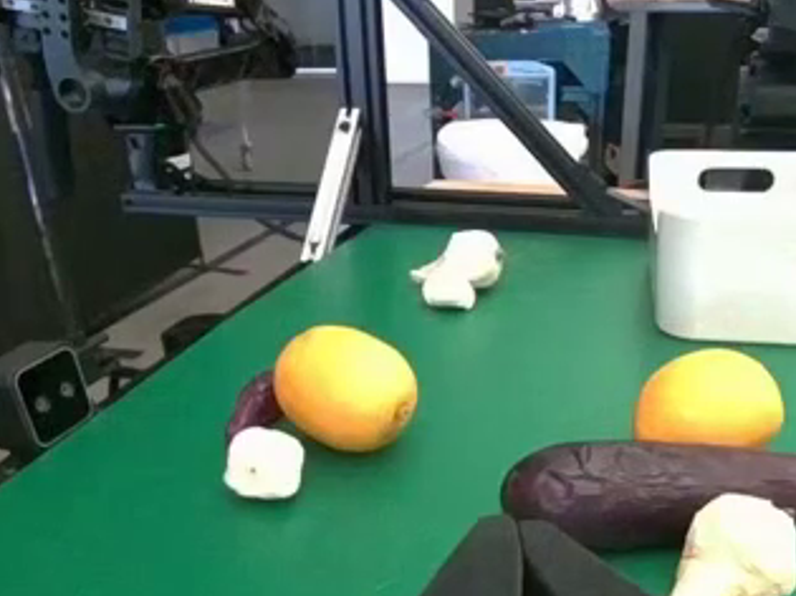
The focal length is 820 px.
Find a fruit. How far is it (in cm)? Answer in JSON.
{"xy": [344, 377], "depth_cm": 38.0}
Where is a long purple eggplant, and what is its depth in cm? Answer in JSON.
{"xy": [625, 488], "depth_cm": 31.7}
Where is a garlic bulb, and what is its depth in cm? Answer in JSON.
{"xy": [736, 566], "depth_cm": 28.4}
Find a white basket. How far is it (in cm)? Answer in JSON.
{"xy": [771, 256], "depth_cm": 47.6}
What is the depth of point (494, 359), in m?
0.497
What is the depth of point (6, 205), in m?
2.413
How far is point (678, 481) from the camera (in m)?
0.319
